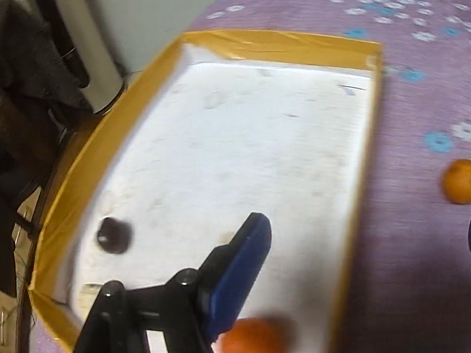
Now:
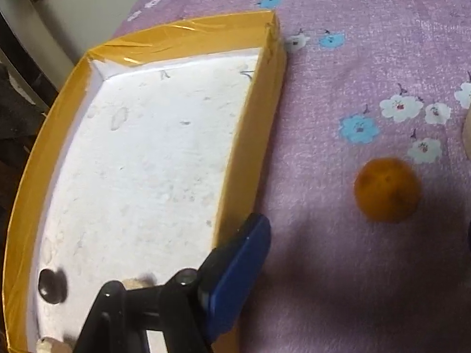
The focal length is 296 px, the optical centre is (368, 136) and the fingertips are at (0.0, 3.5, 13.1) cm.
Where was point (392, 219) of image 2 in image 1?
[469, 201]
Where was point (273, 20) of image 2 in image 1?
[379, 51]
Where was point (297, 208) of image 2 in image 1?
[396, 190]
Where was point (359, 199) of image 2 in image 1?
[446, 187]
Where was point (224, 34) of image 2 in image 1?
[328, 52]
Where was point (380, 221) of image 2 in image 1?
[458, 204]
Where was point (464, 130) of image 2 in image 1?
out of view
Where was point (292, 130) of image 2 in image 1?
[386, 135]
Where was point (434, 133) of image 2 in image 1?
out of view
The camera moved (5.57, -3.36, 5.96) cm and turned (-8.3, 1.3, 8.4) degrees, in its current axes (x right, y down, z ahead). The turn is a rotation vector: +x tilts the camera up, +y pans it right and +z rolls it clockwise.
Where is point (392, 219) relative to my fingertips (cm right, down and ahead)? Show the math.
Same point in image 1: (469, 201)
Lens distortion: small
With the camera's turn undone = (469, 201) rotated by (8.3, -1.3, -8.4) degrees = (465, 143)
Disparity in y = 143 - 219 = -76 px
Pixels from centre = 143 - 136 = 7 px
Depth = (focal length * move down - pixels from centre * move ahead) / disparity = (296 * (-3.36) - 7 * 5.96) / (-76) = (-994.56 - 41.72) / (-76) = -1036.28 / (-76) = 13.6 cm
Right of the camera ≈ 1.2 cm
Down from the camera ≈ 4.0 cm
Offset = (right, down, depth) - fingertips = (1.2, 4.0, 13.6) - (0.0, 3.5, 13.1) = (1.2, 0.5, 0.5) cm
Would closing now pinch that exact spot? yes
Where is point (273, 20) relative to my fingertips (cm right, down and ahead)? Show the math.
Same point in image 1: (379, 51)
Lens distortion: too large to triangulate
Estimated depth ≈ 18.2 cm
Right of the camera ≈ -6.4 cm
Down from the camera ≈ -7.8 cm
Offset = (right, down, depth) - fingertips = (-6.4, -7.8, 18.2) - (0.0, 3.5, 13.1) = (-6.4, -11.3, 5.1) cm
Would closing now pinch that exact spot? no
